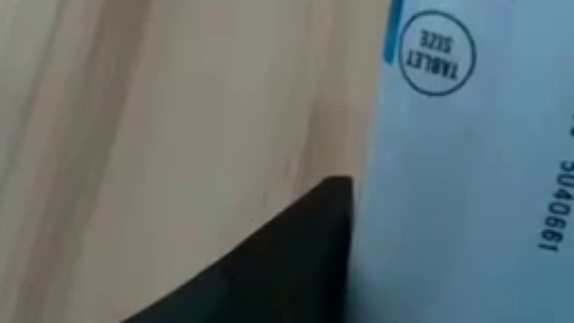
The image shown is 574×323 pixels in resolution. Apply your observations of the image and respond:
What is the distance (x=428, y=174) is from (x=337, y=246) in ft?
0.05

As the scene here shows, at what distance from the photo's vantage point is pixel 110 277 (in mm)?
428

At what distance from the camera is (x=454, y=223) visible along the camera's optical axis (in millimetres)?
78

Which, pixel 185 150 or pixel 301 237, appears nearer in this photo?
pixel 301 237

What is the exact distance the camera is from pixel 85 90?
44.9 centimetres

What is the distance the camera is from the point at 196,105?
0.45 meters

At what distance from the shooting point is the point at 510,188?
0.07m

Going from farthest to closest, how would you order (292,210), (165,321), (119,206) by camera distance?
1. (119,206)
2. (292,210)
3. (165,321)

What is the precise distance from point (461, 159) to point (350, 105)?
38.3 centimetres

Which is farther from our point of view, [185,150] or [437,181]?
[185,150]

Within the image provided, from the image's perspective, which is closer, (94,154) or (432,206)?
(432,206)

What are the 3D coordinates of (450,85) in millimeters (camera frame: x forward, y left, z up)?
(73, -17, 8)

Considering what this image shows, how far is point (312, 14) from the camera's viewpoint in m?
0.47

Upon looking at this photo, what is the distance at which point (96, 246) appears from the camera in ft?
1.41

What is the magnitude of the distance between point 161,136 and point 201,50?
0.06 m

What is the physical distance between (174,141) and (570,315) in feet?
1.25

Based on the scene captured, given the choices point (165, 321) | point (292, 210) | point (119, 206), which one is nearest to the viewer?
point (165, 321)

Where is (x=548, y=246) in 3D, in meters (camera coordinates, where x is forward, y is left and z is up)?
(0.075, -0.028, -0.009)

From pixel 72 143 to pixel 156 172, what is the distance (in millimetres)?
50

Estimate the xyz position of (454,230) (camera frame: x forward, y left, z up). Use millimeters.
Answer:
(78, -18, -8)

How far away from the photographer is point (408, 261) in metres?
0.08

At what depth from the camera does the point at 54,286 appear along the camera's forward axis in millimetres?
426

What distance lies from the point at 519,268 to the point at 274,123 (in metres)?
0.38
